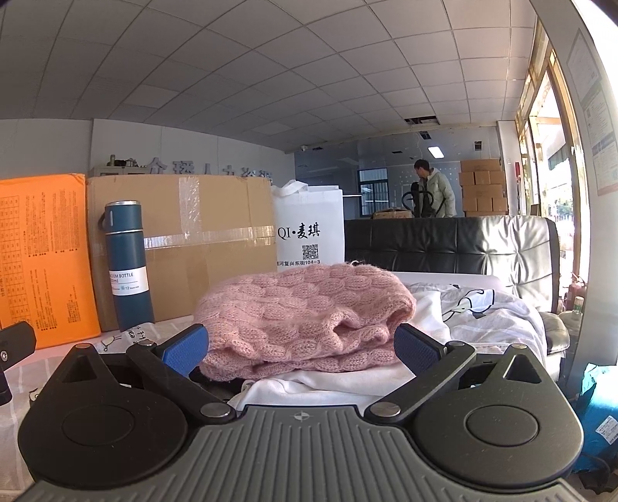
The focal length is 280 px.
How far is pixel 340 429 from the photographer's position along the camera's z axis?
0.168ft

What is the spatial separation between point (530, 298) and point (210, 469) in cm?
162.7

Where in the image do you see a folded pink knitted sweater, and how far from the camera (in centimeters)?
[304,320], 24.7 centimeters

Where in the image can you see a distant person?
(432, 189)

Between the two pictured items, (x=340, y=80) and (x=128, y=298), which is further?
(x=340, y=80)

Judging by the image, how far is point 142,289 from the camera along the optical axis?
0.401m

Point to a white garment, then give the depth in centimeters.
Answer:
(328, 382), 22.7 centimeters

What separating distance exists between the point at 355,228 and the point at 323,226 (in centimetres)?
115.4

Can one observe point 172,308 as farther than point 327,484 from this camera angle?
Yes

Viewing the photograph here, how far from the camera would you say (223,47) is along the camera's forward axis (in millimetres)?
2105

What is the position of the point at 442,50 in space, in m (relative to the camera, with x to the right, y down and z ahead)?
(1.434, -2.069, 2.071)

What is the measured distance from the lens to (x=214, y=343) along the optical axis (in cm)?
20.7

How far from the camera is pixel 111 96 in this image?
2479 millimetres

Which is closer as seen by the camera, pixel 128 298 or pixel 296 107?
pixel 128 298

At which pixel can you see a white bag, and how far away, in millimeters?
(311, 231), 766 millimeters

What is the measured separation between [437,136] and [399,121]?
3.691ft

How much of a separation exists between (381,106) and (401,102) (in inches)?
13.07

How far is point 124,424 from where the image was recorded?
0.046 m

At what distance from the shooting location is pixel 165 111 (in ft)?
10.860

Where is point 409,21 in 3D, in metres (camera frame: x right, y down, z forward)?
(0.938, -2.002, 1.702)

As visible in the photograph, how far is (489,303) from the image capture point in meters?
0.341
